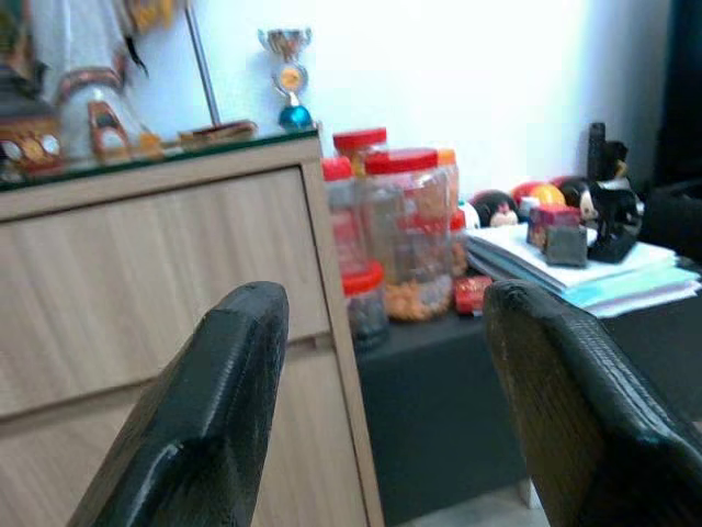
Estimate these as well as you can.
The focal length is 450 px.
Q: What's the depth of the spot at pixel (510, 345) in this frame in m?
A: 0.090 metres.
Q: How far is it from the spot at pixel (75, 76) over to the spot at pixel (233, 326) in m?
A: 0.659 metres.
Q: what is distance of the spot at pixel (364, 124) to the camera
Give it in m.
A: 0.945 metres.
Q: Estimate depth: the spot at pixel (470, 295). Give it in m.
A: 0.743 metres.
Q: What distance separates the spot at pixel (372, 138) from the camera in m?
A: 0.799 metres.
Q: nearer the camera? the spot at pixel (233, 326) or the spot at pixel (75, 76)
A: The spot at pixel (233, 326).
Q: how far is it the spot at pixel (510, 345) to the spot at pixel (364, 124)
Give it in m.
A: 0.911 metres.
